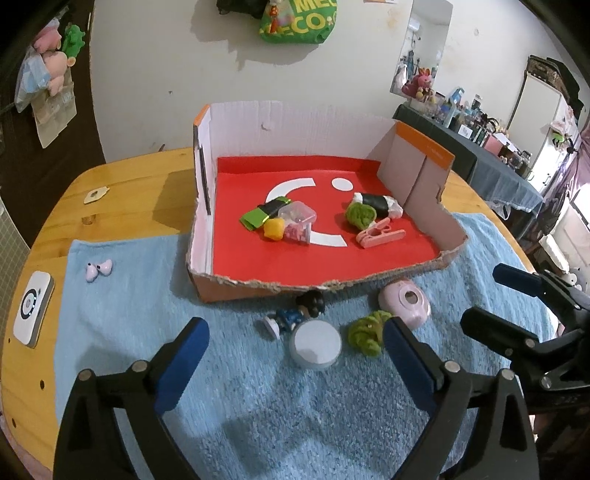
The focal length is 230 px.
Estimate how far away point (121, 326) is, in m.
0.144
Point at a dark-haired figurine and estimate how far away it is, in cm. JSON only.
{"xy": [310, 304], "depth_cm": 16.9}
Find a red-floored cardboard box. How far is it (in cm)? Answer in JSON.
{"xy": [412, 169], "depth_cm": 27.3}
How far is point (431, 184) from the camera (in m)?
0.245
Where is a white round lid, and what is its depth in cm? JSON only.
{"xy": [316, 344], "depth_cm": 15.7}
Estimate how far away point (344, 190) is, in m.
0.306
